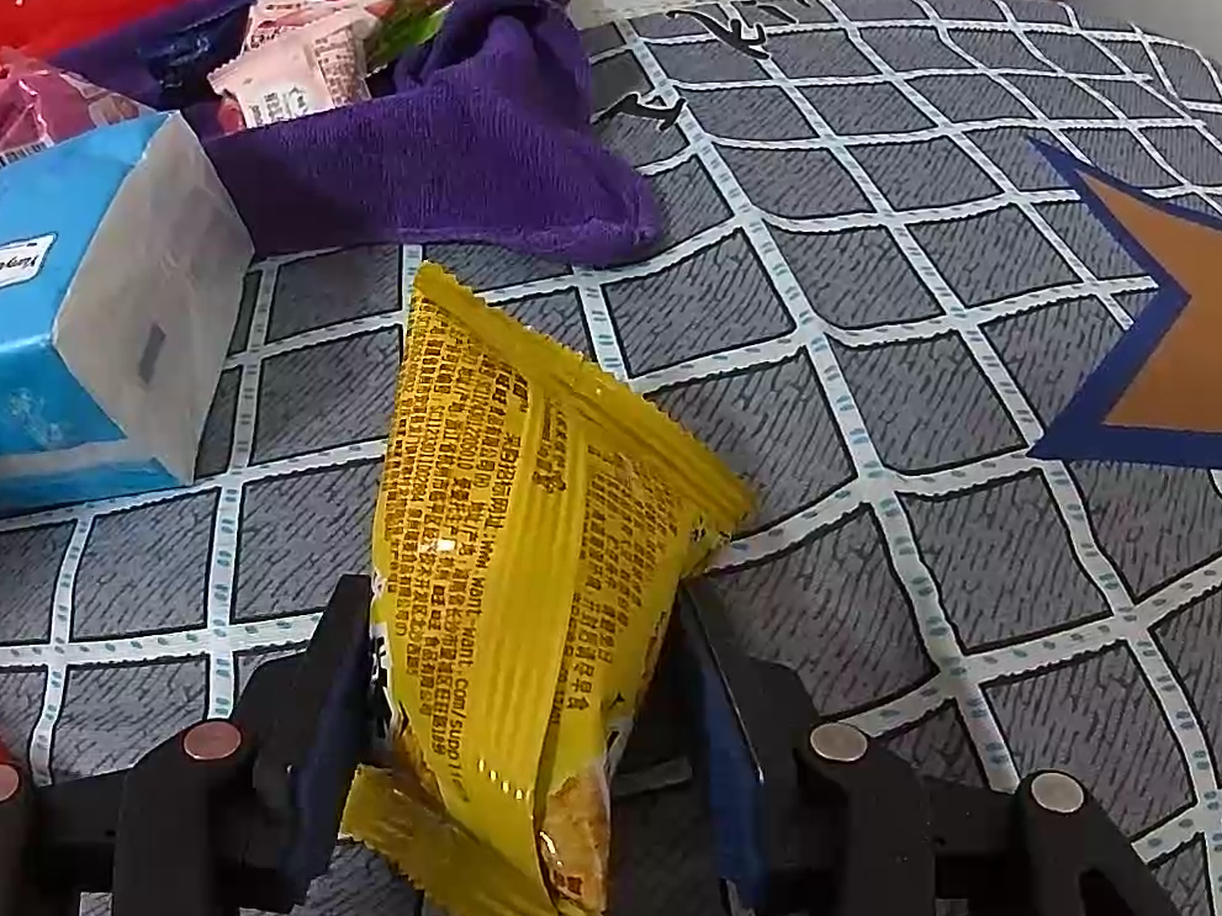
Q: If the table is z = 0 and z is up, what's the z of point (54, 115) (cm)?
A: 5.1 centimetres.
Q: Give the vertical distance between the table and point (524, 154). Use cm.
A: 2.3 centimetres.
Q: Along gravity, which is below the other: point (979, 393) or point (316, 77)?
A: Point (979, 393).
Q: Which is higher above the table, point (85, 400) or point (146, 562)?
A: Point (85, 400).
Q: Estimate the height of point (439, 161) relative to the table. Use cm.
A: 2.3 centimetres.
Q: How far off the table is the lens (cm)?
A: 11.5 centimetres.
